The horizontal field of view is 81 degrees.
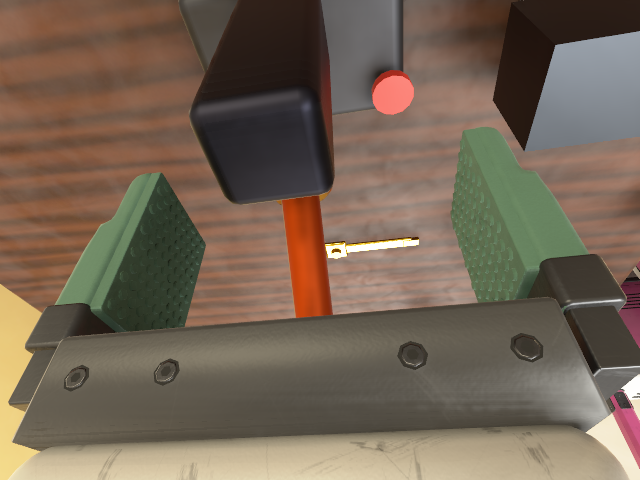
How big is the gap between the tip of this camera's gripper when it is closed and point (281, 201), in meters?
0.047

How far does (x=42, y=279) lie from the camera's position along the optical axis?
1.604 feet

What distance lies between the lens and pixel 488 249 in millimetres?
96

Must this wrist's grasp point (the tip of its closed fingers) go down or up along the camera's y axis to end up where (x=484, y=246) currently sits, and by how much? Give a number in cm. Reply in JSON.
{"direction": "down", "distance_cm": 1.7}

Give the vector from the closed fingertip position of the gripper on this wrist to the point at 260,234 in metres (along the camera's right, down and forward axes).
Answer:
(-0.066, 0.009, 0.294)

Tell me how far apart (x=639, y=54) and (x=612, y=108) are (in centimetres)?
2.8

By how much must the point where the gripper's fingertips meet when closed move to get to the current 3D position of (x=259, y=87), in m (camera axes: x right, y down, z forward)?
(-0.015, -0.028, -0.025)

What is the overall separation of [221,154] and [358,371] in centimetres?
8.0

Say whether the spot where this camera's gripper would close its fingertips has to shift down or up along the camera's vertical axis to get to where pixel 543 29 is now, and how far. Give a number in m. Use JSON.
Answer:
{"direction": "up", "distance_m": 0.089}

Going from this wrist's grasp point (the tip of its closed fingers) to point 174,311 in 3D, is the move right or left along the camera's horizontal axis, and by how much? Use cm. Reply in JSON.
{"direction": "left", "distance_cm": 4.5}

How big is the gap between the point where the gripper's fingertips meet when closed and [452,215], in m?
0.049

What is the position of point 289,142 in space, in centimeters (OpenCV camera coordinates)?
(-0.9, -2.9, 11.1)

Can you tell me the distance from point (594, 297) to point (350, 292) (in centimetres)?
45.0

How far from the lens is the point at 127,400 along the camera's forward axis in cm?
6.4

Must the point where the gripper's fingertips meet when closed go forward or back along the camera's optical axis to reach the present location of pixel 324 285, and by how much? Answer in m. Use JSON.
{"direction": "forward", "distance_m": 0.038}

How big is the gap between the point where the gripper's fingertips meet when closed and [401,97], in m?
0.139

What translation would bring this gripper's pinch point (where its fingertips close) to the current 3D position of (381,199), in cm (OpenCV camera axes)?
(6.5, -2.6, 25.4)

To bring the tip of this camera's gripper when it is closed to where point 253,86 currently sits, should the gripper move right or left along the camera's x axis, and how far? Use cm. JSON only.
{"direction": "left", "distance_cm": 1.7}

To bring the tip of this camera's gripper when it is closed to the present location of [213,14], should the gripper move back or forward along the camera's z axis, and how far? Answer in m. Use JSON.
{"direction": "forward", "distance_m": 0.084}

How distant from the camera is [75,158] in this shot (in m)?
0.345
